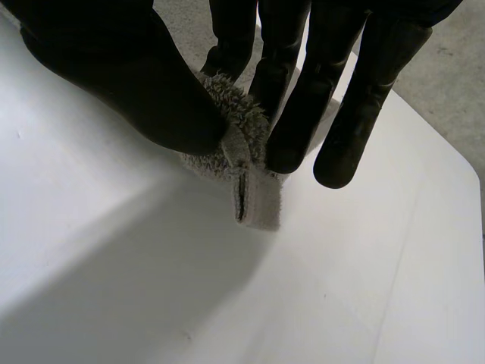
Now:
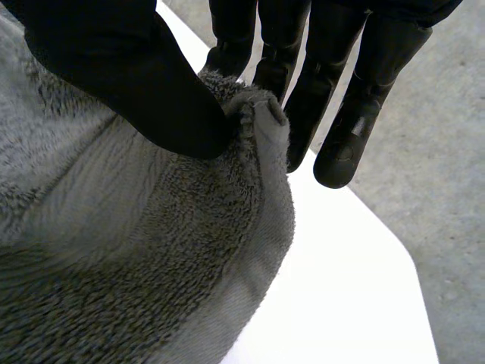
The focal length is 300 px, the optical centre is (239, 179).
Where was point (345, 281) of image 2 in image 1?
[413, 180]
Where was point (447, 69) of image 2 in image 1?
out of view
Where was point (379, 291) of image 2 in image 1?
[439, 191]
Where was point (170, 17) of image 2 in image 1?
out of view
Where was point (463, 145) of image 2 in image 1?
out of view
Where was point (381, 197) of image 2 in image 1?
[453, 124]
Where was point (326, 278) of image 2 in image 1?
[399, 176]
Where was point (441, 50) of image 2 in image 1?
out of view
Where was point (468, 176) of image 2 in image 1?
out of view
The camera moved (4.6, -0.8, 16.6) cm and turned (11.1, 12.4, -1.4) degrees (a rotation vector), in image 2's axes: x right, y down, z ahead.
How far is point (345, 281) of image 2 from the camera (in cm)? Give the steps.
Match in image 1: (413, 180)
Lens distortion: small
Corrected for the turn = (413, 180) rotated by (-11.1, -12.4, 1.4) degrees = (336, 239)
Shift in y = 239 - 281 = -42 px
Pixels from centre = 239 - 179 = 60 px
Depth = (focal length · move down - pixels from centre · move ahead) / shift = (300 · (-0.8) - 60 · 16.6) / (-42) = (-240 - 996) / (-42) = -1236 / (-42) = 29.4 cm
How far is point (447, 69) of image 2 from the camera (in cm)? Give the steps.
Match in image 1: out of view, so can't triangulate
Depth by eye ≈ 43.6 cm
